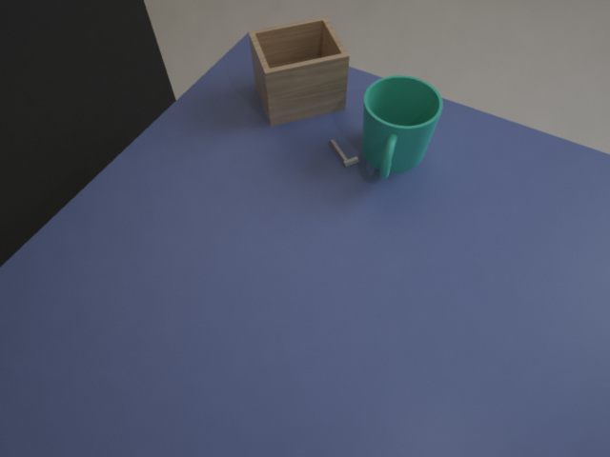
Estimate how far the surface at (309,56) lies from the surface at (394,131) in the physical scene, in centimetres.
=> 22.3
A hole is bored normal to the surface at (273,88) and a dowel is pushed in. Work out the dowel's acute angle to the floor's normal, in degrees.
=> 90
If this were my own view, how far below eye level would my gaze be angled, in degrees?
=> 57
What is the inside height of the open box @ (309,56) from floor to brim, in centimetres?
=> 8.2
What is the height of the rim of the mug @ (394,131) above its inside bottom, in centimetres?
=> 8.2
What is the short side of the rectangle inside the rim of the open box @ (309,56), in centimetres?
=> 7.8
